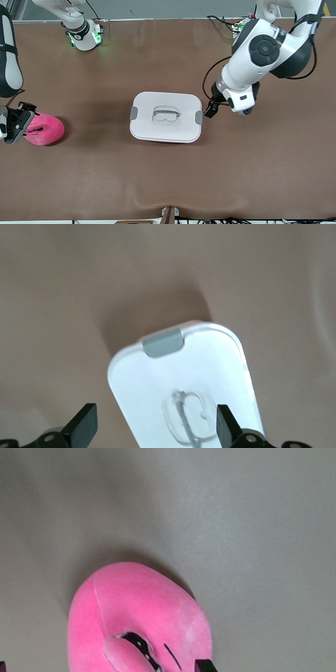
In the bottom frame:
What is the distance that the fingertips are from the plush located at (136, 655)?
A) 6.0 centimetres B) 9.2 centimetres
B
